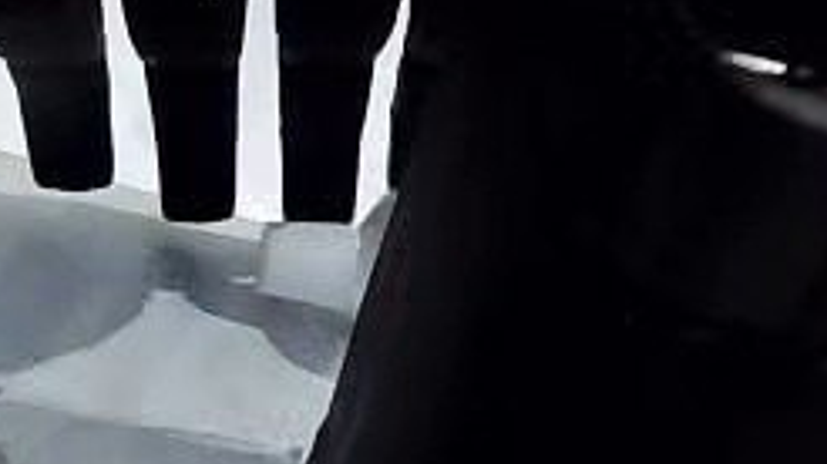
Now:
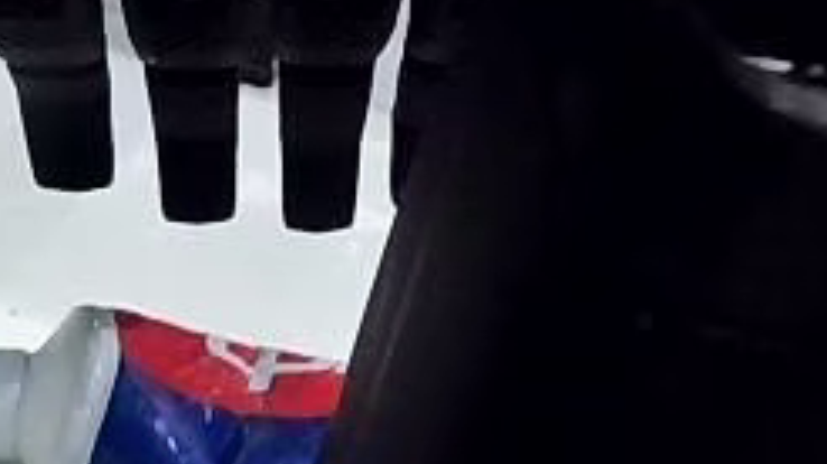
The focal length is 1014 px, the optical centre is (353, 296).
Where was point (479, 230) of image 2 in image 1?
on the gripper
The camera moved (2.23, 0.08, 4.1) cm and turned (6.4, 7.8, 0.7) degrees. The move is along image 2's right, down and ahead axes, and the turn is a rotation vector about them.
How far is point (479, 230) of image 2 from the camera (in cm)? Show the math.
Same point in image 1: it moves with the camera, so can't triangulate
Depth by eye ~ 4.3 cm
